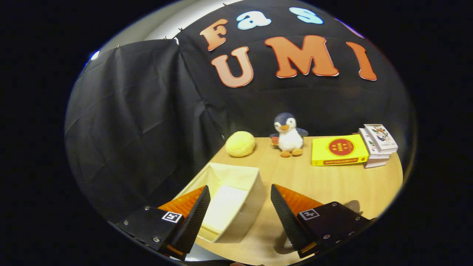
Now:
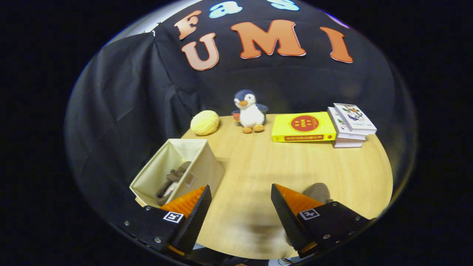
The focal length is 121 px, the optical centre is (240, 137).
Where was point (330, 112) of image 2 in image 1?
[362, 133]
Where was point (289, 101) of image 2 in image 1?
[323, 123]
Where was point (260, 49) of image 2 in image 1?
[296, 68]
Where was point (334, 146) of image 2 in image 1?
[365, 167]
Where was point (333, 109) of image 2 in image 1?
[364, 130]
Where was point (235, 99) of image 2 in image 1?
[276, 122]
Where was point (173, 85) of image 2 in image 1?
[202, 101]
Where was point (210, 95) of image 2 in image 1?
[242, 113]
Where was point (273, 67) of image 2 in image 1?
[308, 88]
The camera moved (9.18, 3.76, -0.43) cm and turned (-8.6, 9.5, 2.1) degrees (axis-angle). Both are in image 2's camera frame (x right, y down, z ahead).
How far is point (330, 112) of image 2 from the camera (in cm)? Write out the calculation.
In image 1: (362, 133)
Lens distortion: too large to triangulate
Depth by eye ≈ 47.5 cm
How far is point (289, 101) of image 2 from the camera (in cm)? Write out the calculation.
In image 1: (323, 123)
Lens distortion: too large to triangulate
Depth by eye ≈ 65.6 cm
